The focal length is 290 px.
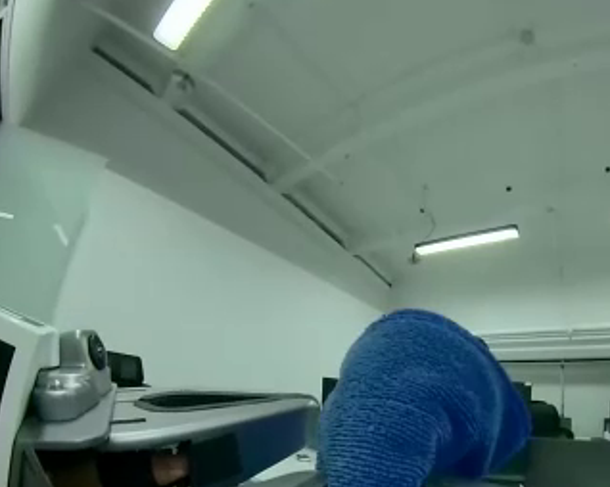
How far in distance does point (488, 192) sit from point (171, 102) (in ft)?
11.030

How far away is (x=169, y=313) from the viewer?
2335 millimetres

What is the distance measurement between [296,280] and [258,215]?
84.6 cm

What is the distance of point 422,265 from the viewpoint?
451.8 centimetres

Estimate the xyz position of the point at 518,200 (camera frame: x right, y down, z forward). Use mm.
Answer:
(2314, -620, 2761)

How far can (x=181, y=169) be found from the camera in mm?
2844

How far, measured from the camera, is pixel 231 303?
2742 millimetres

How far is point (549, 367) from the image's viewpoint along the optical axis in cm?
267.6

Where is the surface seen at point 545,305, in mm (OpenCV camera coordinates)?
(3064, 633, 2864)

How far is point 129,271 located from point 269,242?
1482 millimetres

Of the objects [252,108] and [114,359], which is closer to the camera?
[114,359]

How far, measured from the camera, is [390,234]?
154.29 inches

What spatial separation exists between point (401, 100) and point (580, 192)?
2.076 m

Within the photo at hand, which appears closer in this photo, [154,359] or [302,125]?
[154,359]

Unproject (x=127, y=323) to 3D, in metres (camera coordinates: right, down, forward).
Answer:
(-1.375, 0.526, 2.083)

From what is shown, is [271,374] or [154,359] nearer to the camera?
[154,359]

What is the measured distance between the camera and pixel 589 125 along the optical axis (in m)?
1.768

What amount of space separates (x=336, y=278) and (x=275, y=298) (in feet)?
3.659

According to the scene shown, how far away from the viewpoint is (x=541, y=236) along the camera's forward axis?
301.0cm

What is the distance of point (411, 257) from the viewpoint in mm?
3600

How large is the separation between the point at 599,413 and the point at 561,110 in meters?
3.451
